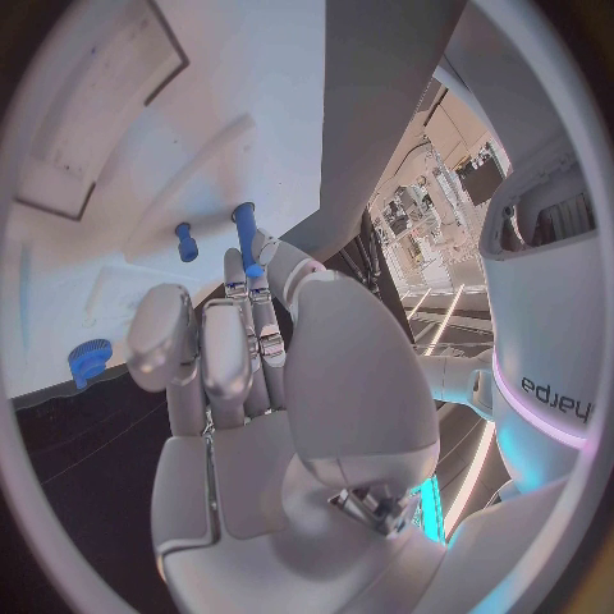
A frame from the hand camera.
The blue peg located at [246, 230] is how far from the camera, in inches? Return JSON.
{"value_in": 4.7}
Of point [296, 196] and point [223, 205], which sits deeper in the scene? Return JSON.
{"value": "point [296, 196]"}
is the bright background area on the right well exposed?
No, it looks washed out and grainy, with little clean detail.
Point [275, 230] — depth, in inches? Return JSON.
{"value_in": 8.0}
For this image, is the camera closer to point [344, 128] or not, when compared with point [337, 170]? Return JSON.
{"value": true}
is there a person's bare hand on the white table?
No, none visible.
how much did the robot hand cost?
Can't tell the hand's price from a photo.
